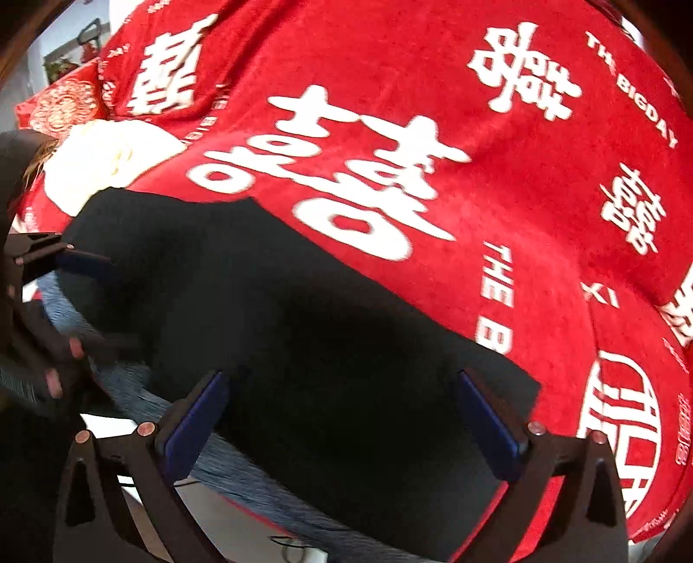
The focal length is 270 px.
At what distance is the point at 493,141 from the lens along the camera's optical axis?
12.03 inches

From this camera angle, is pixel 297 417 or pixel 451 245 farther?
pixel 451 245

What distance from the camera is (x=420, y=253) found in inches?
9.77

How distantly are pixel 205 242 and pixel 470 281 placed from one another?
0.778ft

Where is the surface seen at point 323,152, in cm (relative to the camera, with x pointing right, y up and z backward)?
(-2.6, 21.9, -37.2)

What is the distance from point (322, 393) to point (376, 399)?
1.18 inches

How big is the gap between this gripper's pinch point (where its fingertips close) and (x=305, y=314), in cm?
5.0

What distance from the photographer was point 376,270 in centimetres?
22.8

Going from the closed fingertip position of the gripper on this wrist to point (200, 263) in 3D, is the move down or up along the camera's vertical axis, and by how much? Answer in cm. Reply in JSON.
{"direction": "up", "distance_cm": 6.0}

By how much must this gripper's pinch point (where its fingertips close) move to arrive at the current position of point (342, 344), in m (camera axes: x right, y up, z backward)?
(0.000, 0.007, -0.028)

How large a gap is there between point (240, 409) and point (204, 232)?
143 mm

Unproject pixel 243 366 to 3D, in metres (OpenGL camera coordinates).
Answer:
(-0.057, -0.042, -0.147)

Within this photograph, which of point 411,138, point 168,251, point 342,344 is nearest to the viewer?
point 342,344

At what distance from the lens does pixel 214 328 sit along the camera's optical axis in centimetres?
15.7

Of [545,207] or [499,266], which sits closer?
[499,266]

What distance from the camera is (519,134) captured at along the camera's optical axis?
0.284m

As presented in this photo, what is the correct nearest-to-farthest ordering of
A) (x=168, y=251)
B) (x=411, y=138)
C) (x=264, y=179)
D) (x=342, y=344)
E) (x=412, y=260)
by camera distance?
(x=342, y=344), (x=168, y=251), (x=412, y=260), (x=264, y=179), (x=411, y=138)

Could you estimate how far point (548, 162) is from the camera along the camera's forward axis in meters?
0.288

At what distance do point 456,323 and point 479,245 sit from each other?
120 mm

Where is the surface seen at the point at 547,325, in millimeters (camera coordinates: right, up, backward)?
(217, -32, -218)

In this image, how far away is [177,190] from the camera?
28.6cm

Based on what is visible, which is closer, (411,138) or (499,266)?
(499,266)

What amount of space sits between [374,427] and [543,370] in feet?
0.580

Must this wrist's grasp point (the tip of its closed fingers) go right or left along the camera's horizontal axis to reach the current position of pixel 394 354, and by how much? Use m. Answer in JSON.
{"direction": "right", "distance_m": 0.031}

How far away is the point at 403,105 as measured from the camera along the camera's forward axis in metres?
0.334

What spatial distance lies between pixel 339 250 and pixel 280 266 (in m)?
0.071

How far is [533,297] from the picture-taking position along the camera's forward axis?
0.238m
